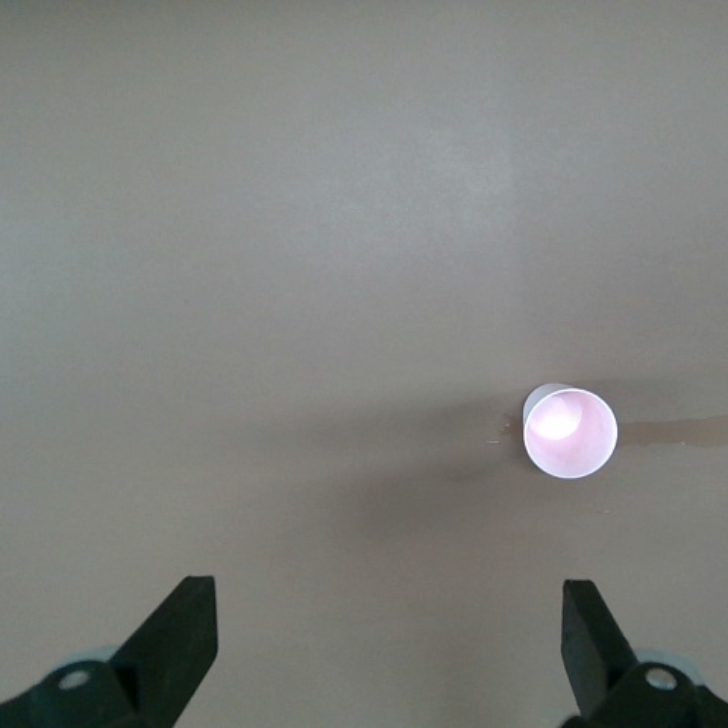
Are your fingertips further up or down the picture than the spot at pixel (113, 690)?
up
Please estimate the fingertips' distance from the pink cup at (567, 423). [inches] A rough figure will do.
approximately 16 in
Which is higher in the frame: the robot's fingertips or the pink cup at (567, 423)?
the pink cup at (567, 423)
